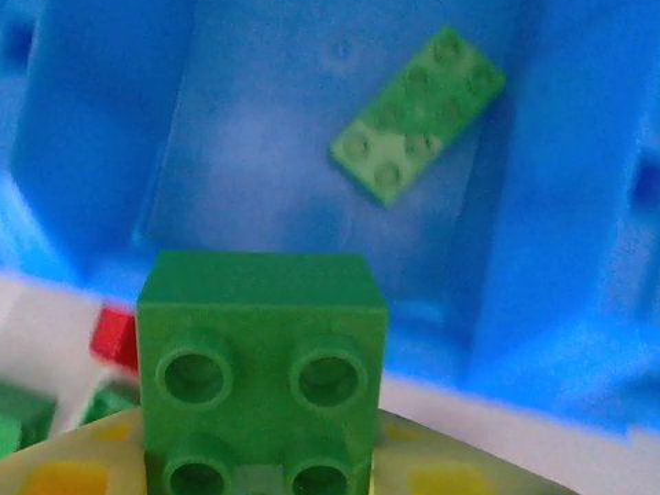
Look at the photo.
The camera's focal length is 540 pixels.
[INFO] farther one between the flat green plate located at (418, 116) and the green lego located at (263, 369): flat green plate
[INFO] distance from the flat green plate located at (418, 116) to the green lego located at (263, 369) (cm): 15.8
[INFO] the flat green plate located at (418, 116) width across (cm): 3.3
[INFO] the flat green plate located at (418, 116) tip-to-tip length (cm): 6.5
